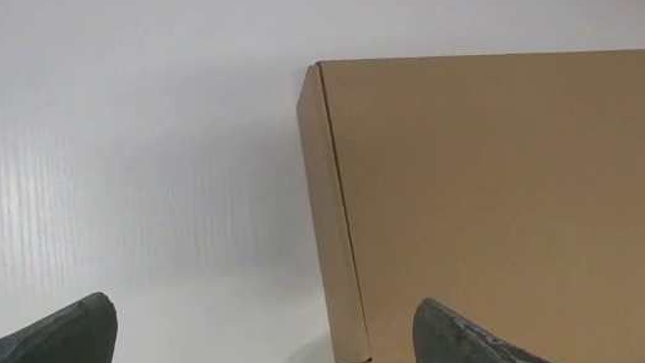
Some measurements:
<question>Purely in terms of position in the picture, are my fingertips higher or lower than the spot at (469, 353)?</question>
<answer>Higher</answer>
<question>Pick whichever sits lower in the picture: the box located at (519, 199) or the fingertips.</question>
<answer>The fingertips</answer>
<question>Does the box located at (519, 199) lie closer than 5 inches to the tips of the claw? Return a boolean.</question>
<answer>False</answer>
